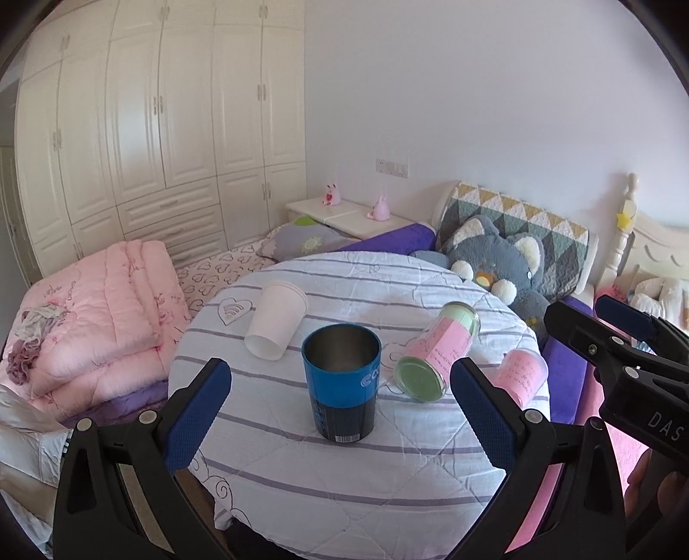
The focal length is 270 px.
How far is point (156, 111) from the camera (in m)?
1.185
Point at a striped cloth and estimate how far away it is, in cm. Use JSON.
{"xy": [405, 490], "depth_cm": 18.7}
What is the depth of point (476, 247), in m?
0.898
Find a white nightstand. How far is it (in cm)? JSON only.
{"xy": [348, 218], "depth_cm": 157.7}
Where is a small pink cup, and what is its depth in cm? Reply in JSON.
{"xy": [522, 372], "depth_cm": 23.6}
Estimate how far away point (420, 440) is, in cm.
23.5
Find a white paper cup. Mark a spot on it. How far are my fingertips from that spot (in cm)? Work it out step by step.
Where the fingertips would meet: pixel (338, 352), depth ≈ 13.1 cm
White paper cup: pixel (283, 304), depth ≈ 35.2 cm
Forward = object depth − fingertip depth = 35.2 − 13.1 = 22.1 cm
Right of the fingertips ≈ -7.4 cm
Down from the fingertips ≈ -0.7 cm
Distance = √(forward² + right² + down²) = √(22.1² + (-7.4)² + (-0.7)²) = 23.3 cm
